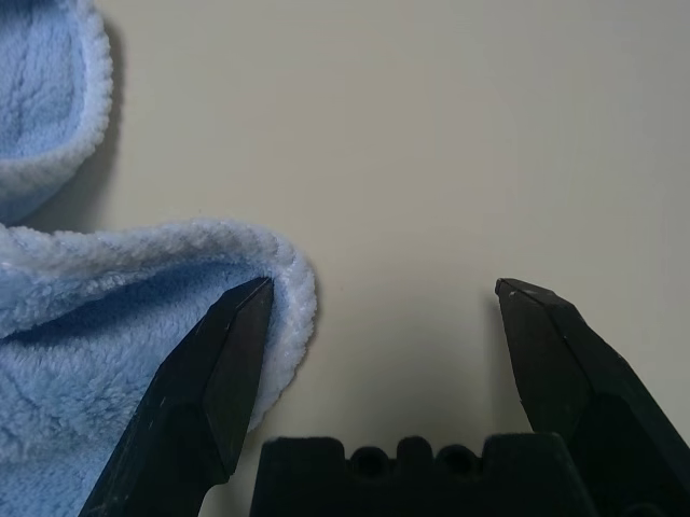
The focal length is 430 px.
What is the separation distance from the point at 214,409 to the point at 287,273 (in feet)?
0.187

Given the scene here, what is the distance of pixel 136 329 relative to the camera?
0.372ft

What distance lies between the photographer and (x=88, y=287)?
10.1cm

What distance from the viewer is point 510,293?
116 mm

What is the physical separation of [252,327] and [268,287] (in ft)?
0.057

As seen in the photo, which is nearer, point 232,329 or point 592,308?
point 232,329

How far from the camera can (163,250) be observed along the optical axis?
0.105m

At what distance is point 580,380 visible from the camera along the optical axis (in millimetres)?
78

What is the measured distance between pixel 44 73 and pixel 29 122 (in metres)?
0.018

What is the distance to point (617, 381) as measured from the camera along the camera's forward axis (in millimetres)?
76

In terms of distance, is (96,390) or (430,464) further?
(96,390)

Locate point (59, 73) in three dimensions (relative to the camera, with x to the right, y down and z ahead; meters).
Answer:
(-0.092, -0.061, 0.138)

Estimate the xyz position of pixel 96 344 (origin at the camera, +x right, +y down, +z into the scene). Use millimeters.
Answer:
(-62, 22, 108)

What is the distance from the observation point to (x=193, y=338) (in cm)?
8.9

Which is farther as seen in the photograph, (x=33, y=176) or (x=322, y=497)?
(x=33, y=176)

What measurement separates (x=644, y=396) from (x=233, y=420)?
0.253 feet

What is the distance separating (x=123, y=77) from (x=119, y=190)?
4.4cm

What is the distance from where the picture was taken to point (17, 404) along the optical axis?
0.325 feet

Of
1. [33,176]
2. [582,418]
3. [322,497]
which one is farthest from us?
[33,176]

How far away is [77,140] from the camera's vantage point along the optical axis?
13.1 cm

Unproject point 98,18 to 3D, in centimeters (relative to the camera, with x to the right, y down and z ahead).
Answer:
(-8.3, -8.3, 14.5)

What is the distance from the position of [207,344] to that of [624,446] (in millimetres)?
78

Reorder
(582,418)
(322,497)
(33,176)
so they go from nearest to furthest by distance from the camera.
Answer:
1. (322,497)
2. (582,418)
3. (33,176)
